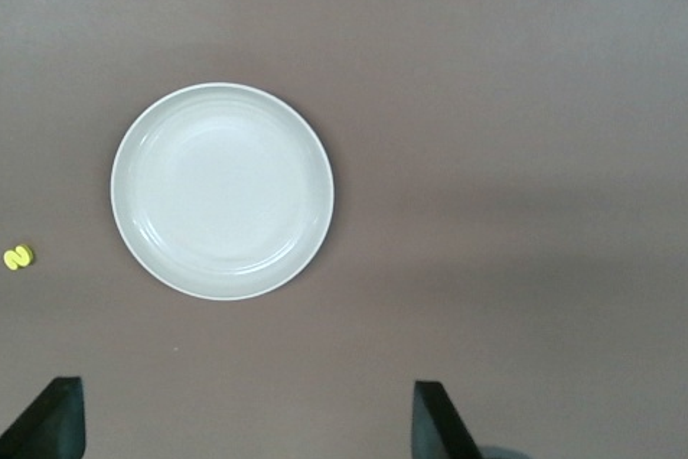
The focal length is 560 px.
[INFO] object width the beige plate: 19.9 centimetres
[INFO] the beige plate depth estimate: 51.7 centimetres
